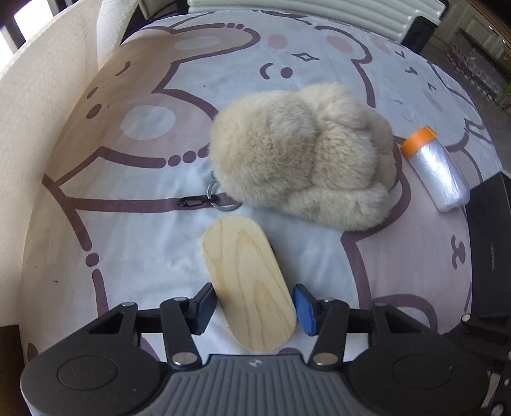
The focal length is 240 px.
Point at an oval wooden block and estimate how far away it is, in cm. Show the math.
Pixel: (247, 285)
Opposite edges: (224, 217), (273, 349)
Size in the image = sqrt((273 - 224)**2 + (349 - 217)**2) = 141 px
Physical size ~ 8.8 cm
Distance from the camera = focal length * physical size / size in the image = 240 * 8.8 / 141 = 15.0 cm
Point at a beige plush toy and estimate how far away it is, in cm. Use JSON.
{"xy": [303, 166], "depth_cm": 13.6}
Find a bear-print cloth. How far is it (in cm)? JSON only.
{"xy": [128, 240], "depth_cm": 17.5}
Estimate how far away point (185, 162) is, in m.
0.194
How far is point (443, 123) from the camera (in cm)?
24.6
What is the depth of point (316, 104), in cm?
13.3
